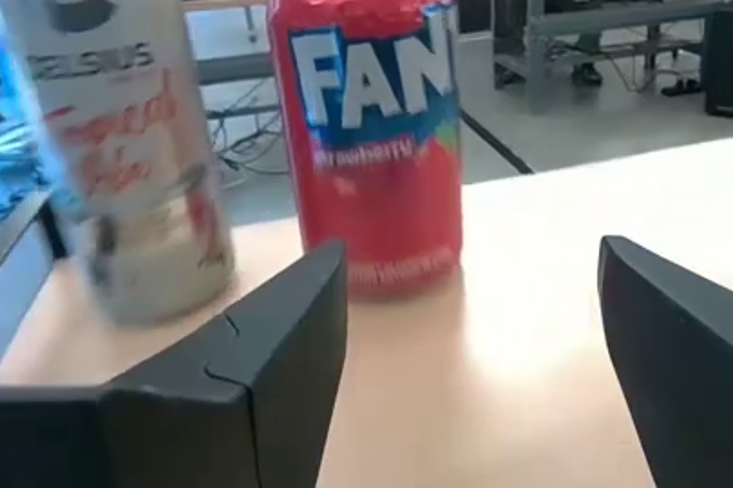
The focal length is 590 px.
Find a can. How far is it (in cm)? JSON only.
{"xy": [364, 18], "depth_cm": 17.8}
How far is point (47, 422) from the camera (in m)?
0.036
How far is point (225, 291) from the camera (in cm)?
23.3
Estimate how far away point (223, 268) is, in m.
0.233
